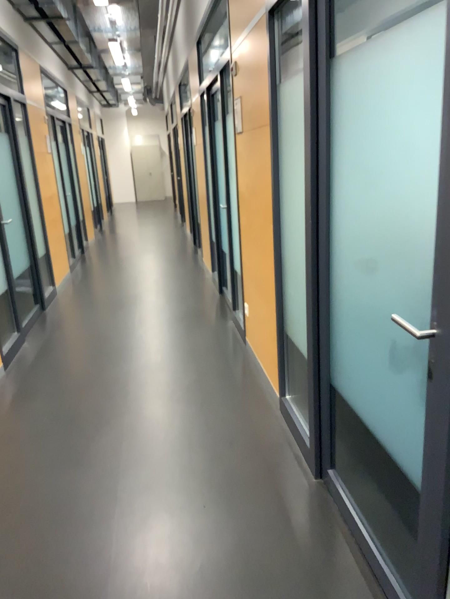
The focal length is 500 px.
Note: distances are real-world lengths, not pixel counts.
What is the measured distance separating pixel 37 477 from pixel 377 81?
220cm

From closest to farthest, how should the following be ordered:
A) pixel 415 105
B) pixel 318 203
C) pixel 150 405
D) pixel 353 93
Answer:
pixel 415 105, pixel 353 93, pixel 318 203, pixel 150 405

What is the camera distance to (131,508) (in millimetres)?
2135

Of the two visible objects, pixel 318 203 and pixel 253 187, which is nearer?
pixel 318 203

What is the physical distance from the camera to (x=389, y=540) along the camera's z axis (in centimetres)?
182

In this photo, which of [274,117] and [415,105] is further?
[274,117]

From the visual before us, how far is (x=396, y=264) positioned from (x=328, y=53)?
2.90ft

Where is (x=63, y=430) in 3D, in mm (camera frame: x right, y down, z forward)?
(-891, 764, 2783)

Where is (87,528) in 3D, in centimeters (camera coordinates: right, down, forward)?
(-56, 96, 203)

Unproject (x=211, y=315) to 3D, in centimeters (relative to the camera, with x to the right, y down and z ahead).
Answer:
(-12, 21, 457)

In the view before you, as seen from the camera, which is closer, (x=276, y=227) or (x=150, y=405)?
(x=276, y=227)

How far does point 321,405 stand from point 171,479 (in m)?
0.77

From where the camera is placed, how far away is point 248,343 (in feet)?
11.5

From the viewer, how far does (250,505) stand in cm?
211

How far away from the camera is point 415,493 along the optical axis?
181cm

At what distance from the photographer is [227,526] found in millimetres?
2004

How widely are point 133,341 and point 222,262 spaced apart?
1074 mm

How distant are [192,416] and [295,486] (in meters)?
0.83

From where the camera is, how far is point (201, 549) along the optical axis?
6.22 ft

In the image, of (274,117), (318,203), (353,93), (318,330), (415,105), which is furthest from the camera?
(274,117)

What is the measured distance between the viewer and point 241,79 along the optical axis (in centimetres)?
319

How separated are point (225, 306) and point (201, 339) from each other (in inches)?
25.2

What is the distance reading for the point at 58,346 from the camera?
13.2ft
